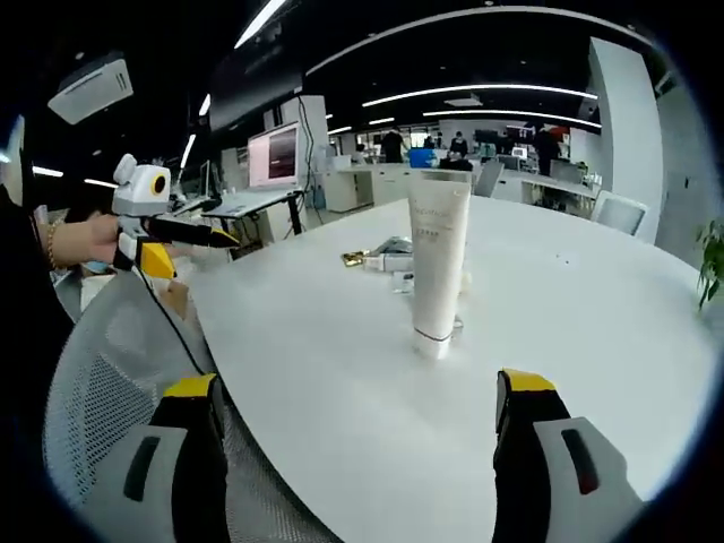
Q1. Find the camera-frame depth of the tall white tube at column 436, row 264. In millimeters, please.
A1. about 200 millimeters

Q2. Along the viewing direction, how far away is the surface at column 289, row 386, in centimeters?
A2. about 23.7 centimeters

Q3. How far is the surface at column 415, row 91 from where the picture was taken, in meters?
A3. about 4.074 meters

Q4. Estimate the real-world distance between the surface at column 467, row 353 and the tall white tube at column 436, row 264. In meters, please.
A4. about 0.127 meters

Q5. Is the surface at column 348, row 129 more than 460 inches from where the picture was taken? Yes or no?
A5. no

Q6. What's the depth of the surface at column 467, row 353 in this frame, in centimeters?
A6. about 24.8 centimeters

